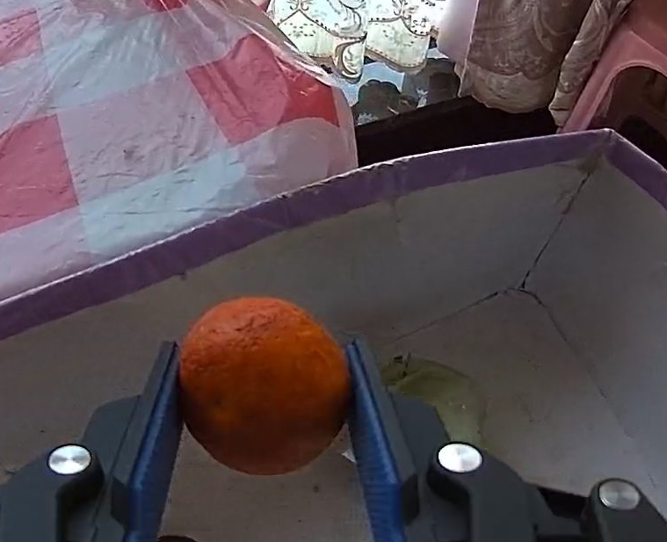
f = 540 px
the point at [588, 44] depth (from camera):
0.87 m.
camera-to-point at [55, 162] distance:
0.18 m.
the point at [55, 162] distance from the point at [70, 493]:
0.14 m.
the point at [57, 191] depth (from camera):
0.17 m.
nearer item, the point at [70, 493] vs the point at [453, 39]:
The point at [70, 493].
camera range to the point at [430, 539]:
0.07 m.
